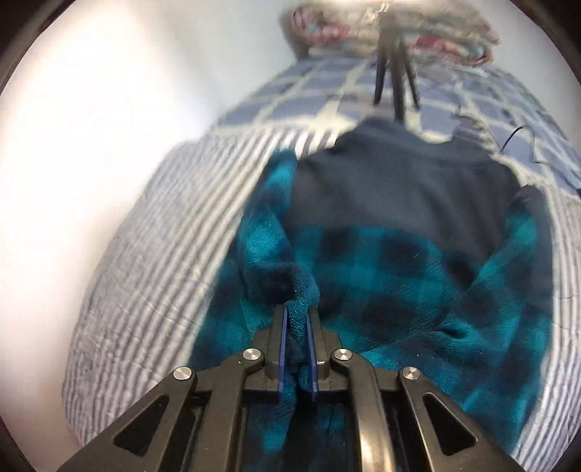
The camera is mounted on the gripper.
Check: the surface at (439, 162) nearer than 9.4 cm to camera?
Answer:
No
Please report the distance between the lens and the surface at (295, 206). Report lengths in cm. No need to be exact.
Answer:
Approx. 21 cm
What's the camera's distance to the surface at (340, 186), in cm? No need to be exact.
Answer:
Approx. 21 cm
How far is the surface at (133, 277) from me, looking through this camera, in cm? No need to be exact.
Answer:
Approx. 27 cm
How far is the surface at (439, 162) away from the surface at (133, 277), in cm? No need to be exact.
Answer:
Approx. 43 cm
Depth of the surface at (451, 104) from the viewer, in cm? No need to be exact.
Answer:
Approx. 29 cm
